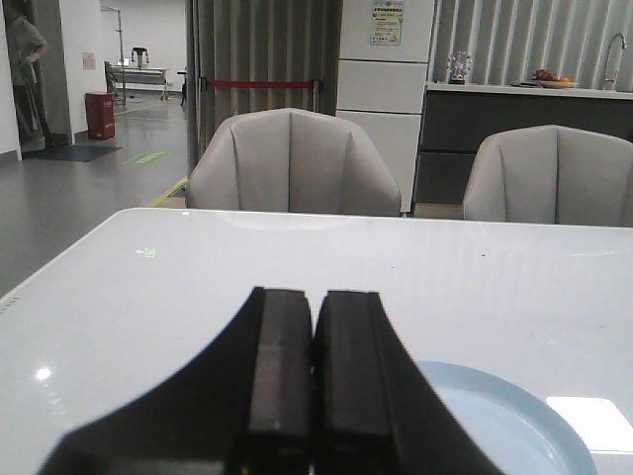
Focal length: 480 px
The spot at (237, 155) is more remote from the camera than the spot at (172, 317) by 605 mm.
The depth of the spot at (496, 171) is 1072 mm.
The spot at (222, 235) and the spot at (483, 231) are 470 mm apart.
